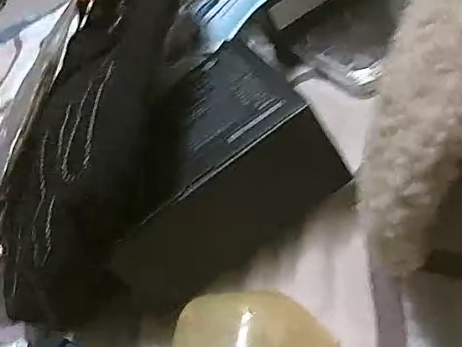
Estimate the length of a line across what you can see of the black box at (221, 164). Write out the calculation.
Physical size ≈ 9.1 cm
Edge pixels: (115, 249), (304, 100)
Size in the image = √((304 - 115)² + (249 - 100)²) = 241 px
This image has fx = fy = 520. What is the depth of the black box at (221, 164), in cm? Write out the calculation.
Distance from the camera = focal length · physical size / size in the image = 520 · 9.1 / 241 = 19.6 cm
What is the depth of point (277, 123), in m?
0.190
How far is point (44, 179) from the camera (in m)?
0.203
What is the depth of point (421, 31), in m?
0.118
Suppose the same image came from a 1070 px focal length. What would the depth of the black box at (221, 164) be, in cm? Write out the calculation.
Distance from the camera = focal length · physical size / size in the image = 1070 · 9.1 / 241 = 40.4 cm
